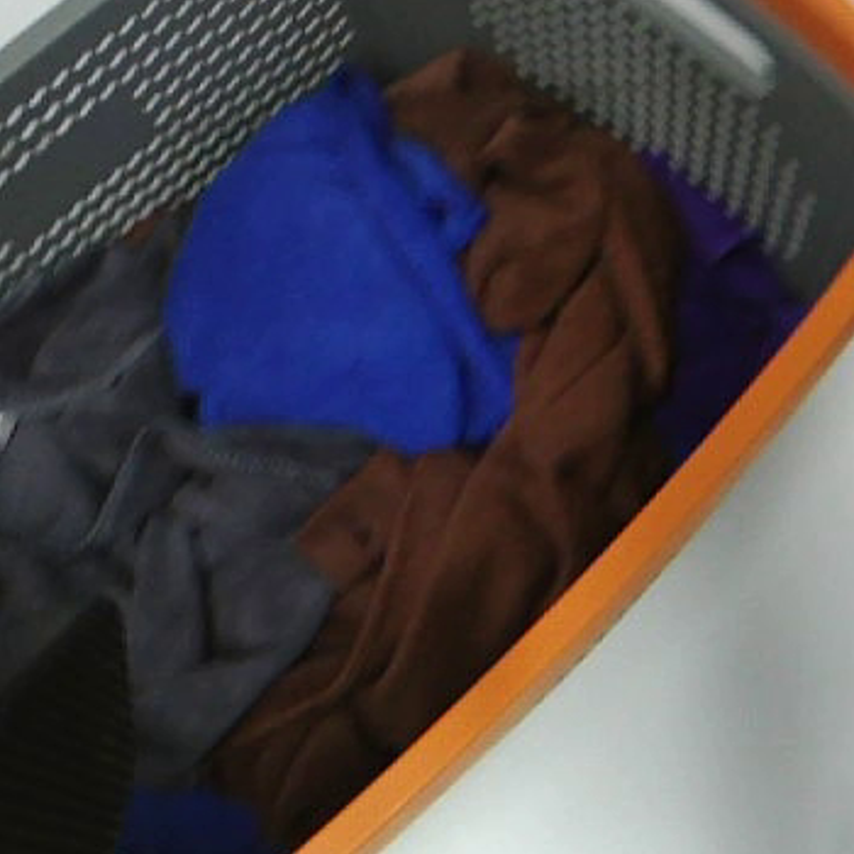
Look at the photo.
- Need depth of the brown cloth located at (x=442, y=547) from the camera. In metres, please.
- about 0.410 m
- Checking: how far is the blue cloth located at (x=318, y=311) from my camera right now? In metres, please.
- about 0.460 m
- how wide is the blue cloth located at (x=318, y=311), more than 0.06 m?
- yes
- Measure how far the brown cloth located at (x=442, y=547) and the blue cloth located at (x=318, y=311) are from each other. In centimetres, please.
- about 10.9 cm
